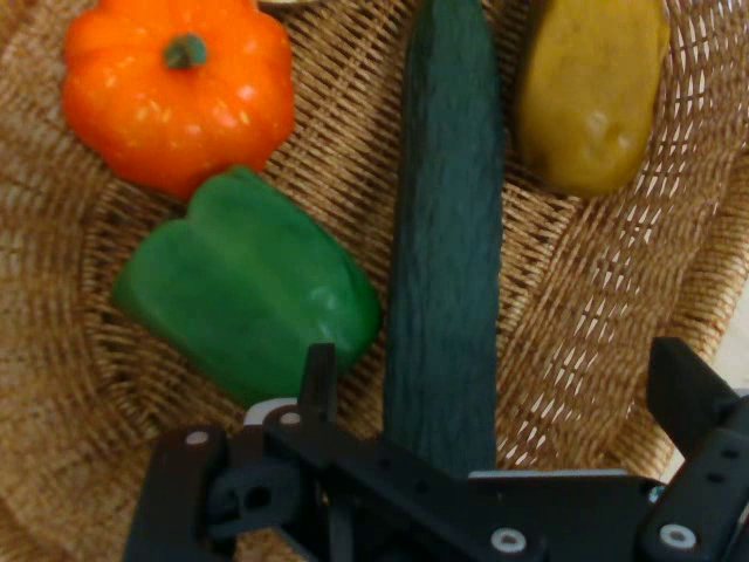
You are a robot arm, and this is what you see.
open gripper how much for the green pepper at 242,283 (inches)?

~2.9 inches

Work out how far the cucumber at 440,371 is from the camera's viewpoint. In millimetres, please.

~211 millimetres

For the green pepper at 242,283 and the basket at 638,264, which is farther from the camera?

the basket

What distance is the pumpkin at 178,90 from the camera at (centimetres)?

~24.0 centimetres

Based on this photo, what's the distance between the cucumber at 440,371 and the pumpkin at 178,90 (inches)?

~5.1 inches

